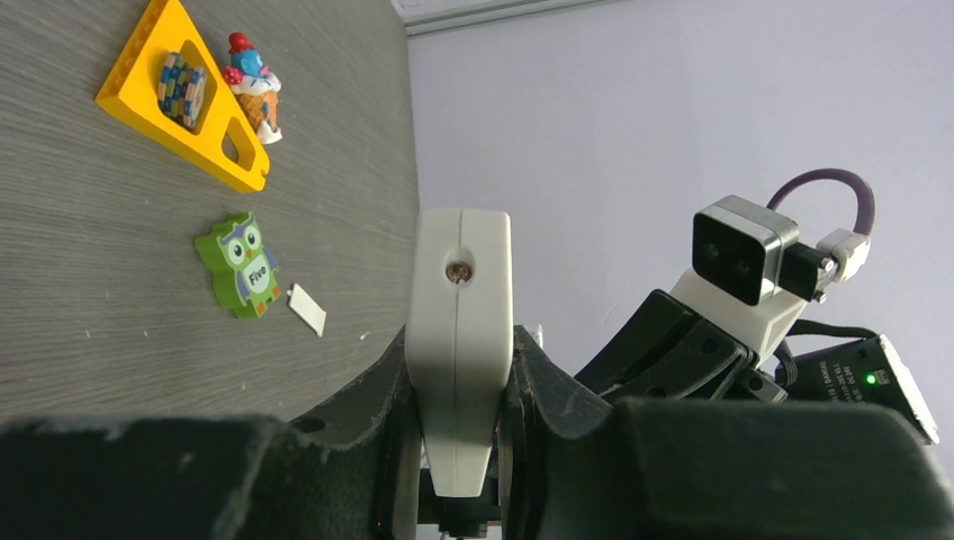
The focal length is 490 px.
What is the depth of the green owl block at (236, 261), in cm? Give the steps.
Actual size ~ 7.2 cm
Endpoints: (218, 222), (262, 314)
Size in the image = sqrt((262 - 218)**2 + (314 - 222)**2) = 102 px
Distance from the camera = focal length * actual size / size in the image = 490 * 7.2 / 102 = 34.6 cm
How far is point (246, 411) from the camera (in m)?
0.359
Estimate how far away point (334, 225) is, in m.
0.533
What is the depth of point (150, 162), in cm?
29.4
